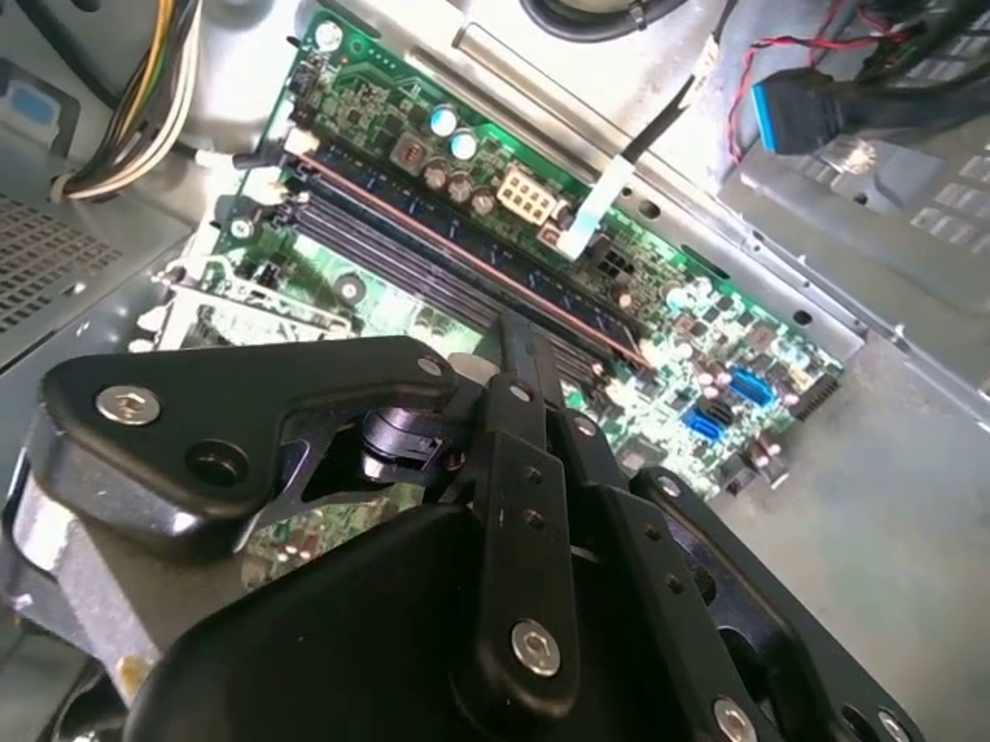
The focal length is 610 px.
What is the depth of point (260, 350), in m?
0.092
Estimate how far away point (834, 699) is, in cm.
7.9
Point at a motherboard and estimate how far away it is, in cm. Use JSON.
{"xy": [399, 217], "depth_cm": 19.0}
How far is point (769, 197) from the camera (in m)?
0.198
